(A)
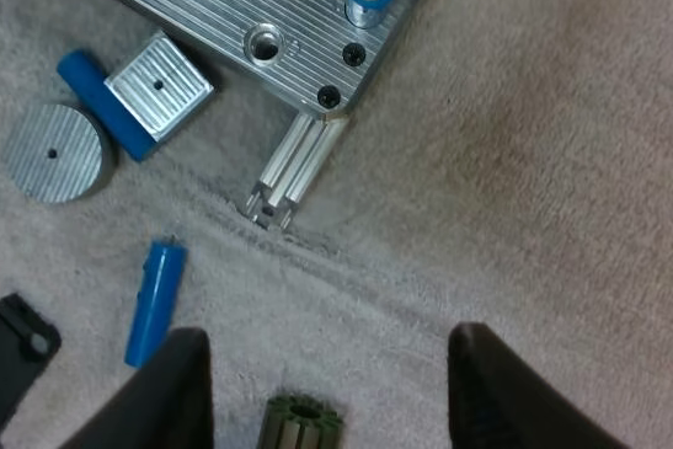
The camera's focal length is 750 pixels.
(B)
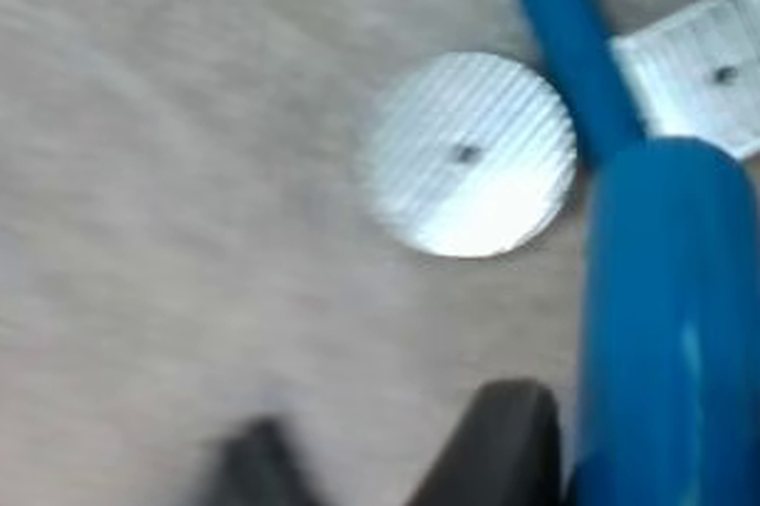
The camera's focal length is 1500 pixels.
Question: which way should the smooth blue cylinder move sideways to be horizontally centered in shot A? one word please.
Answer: right

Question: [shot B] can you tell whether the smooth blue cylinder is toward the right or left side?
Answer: right

